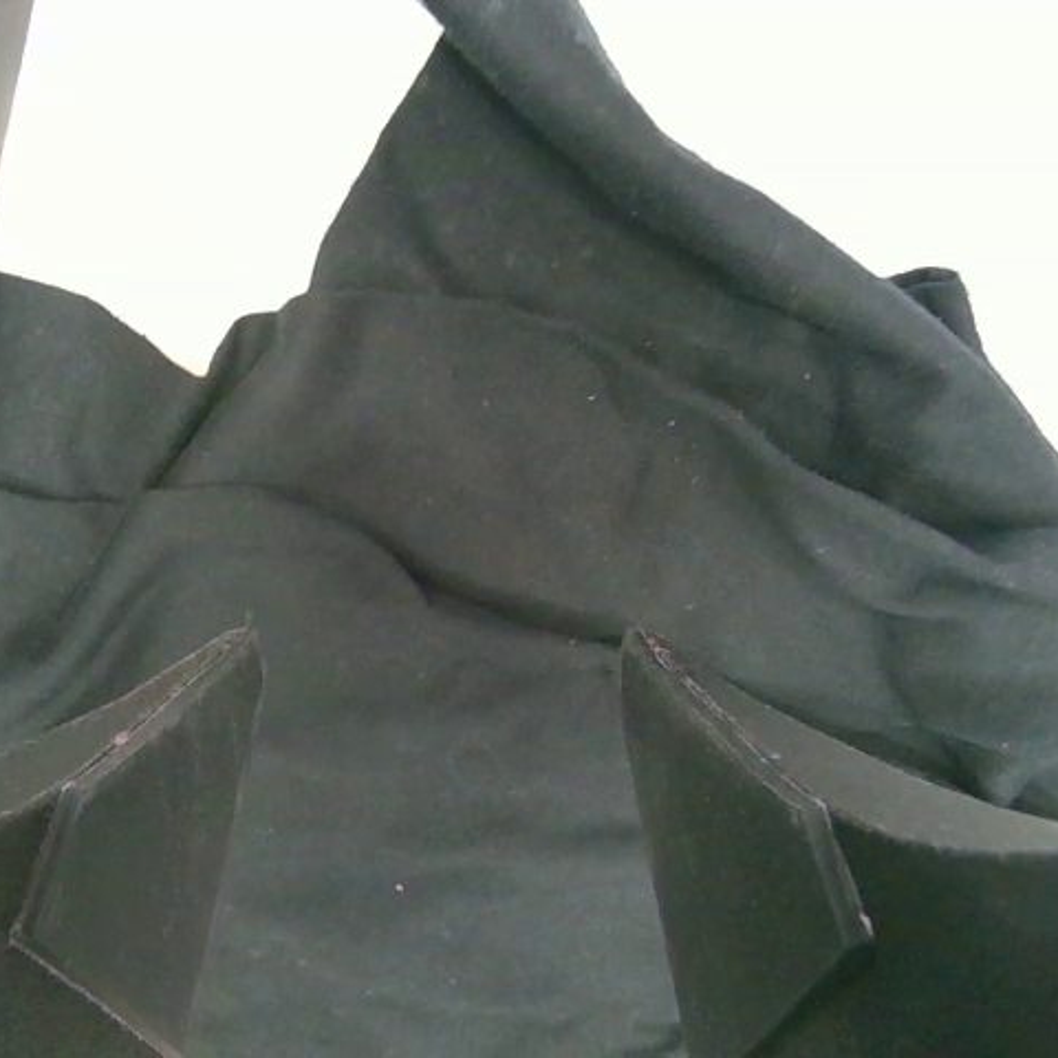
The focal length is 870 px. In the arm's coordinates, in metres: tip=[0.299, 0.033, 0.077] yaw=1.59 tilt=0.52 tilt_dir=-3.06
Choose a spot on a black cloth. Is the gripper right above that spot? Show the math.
Black cloth: pixel (574, 397)
Where the gripper would land: (450, 537)
Error right in the picture ~ 0.027 m
Error up in the picture ~ 0.033 m
Picture right, in the arm's axes = (cos(yaw), sin(yaw)) = (cos(1.59), sin(1.59)) = (-0.019, 1.000)
Picture up, in the arm's axes = (-sin(yaw), cos(yaw)) = (-1.000, -0.019)
Move = error right * picture right + error up * picture up = 0.027 * (-0.019, 1.000) + 0.033 * (-1.000, -0.019) = (-0.034, 0.026) m
Target = tip + move = (0.299, 0.033) + (-0.034, 0.026) = (0.265, 0.059) m
Length of the move = sqrt((-0.034)**2 + 0.026**2) = 0.043 m
Lined up (within 0.02 m)? 0.043 >= 0.02, so no
